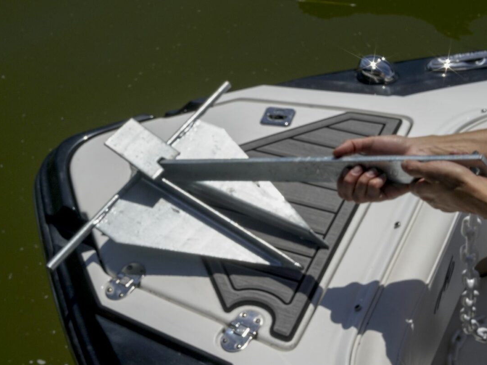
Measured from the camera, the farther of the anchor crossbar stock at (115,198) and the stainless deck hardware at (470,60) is the stainless deck hardware.
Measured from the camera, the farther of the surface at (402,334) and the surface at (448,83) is the surface at (448,83).
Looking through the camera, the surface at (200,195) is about 1.72 m away.
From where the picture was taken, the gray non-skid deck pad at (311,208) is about 1.72 m away.
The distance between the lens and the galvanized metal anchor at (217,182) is 1.68 m.
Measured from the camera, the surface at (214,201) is 1.71 m away.
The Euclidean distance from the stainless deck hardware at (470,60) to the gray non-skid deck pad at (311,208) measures 0.54 m.
